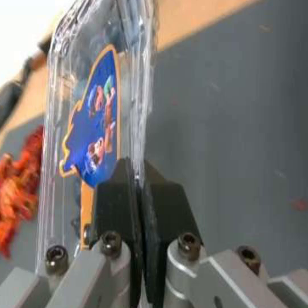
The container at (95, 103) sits 17.3 centimetres from the camera.
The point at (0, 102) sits 73.6 centimetres from the camera.
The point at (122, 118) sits 16.0 centimetres from the camera.
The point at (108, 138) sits 16.2 centimetres from the camera.
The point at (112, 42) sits 17.8 centimetres from the camera.
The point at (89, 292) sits 6.9 centimetres from the camera.
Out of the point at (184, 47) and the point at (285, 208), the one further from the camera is the point at (184, 47).
